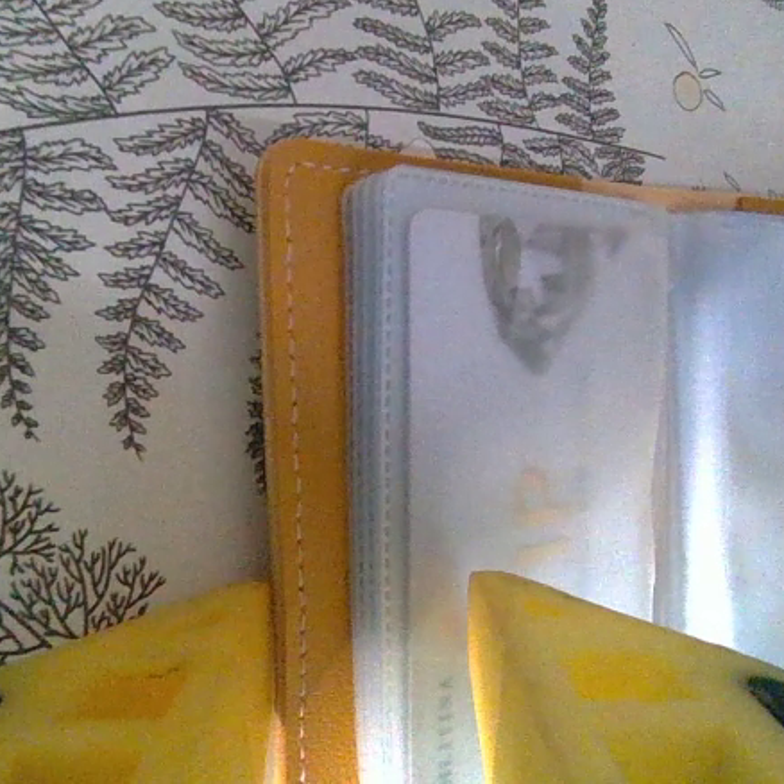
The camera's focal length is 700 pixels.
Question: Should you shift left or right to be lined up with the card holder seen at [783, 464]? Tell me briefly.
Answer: Relative to my fingers, the card holder seen at [783, 464] is on my right.

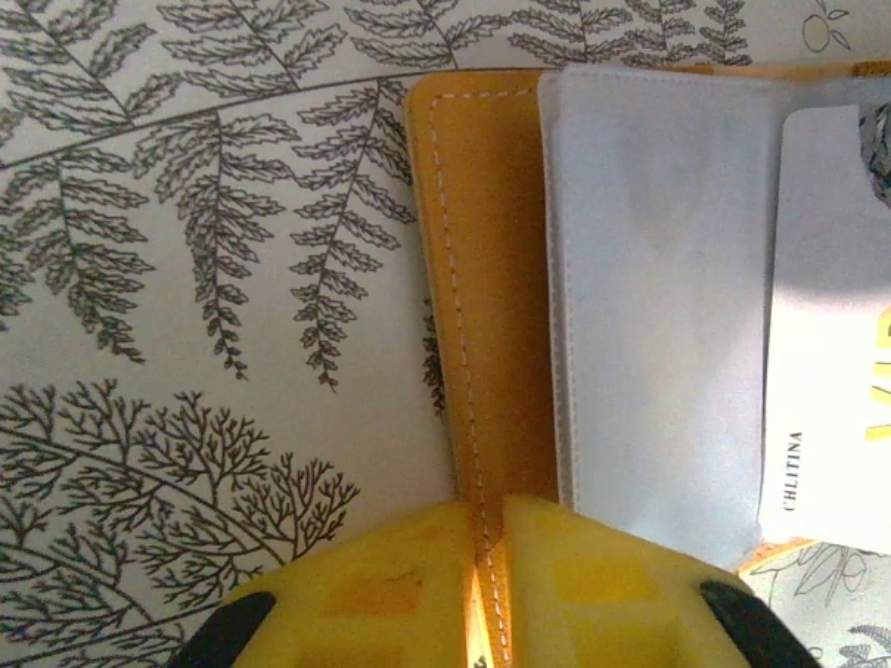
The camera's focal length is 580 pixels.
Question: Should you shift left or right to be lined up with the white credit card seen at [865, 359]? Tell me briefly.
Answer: Relative to my fingers, the white credit card seen at [865, 359] is on my right.

